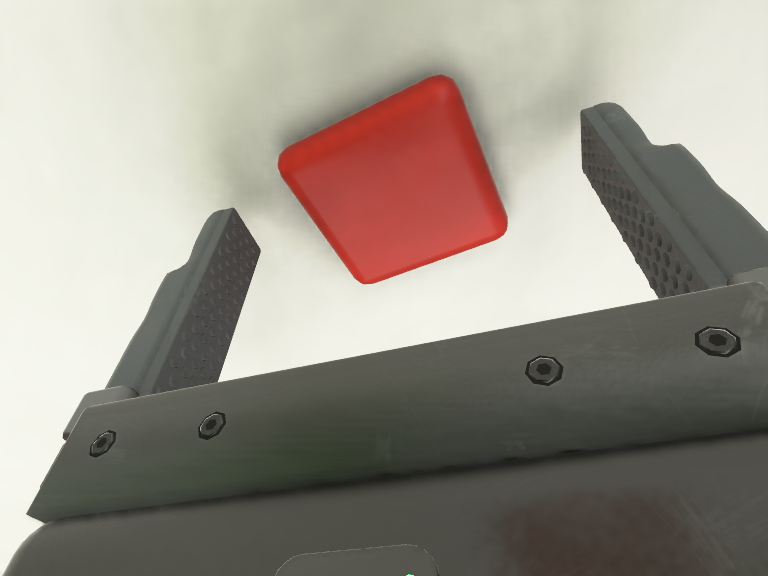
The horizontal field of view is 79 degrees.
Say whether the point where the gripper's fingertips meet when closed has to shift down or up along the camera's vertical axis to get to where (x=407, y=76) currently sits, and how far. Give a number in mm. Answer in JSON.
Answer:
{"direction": "up", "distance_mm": 33}

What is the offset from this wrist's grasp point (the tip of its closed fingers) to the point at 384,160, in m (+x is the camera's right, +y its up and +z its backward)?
(-0.005, 0.008, 0.002)

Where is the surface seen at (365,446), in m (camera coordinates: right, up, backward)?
(-0.002, -0.021, -0.062)

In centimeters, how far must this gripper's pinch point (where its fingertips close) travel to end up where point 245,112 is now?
5.7

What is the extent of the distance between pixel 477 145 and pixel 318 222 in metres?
0.061

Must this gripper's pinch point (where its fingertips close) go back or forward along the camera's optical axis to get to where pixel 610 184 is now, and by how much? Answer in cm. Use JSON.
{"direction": "back", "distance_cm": 3.2}

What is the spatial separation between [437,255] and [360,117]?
0.058 metres

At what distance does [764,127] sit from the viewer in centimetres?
15.4

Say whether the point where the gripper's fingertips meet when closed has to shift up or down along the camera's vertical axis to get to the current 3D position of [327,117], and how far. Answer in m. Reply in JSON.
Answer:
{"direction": "up", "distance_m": 0.024}

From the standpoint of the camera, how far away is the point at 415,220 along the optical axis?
0.165 m

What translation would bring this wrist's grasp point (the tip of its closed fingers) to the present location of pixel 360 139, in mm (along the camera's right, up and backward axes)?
(-13, 14, 6)

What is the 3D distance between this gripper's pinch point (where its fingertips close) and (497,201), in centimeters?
3.6

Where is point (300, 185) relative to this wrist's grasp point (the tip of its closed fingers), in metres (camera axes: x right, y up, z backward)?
(-0.034, 0.002, -0.005)

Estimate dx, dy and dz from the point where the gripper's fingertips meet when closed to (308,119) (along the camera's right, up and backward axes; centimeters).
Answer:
(-3.1, 2.4, -0.3)

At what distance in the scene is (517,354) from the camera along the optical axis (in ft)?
0.212

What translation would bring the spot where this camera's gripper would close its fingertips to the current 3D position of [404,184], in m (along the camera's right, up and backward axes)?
(0.001, 0.002, -0.004)

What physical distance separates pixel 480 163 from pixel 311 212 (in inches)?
2.36

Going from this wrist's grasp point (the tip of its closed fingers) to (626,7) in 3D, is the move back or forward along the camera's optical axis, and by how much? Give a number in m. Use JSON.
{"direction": "back", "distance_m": 0.020}

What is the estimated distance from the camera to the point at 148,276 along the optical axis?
204mm

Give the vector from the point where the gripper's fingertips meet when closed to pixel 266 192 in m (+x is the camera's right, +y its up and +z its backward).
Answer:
(-0.050, 0.003, -0.023)
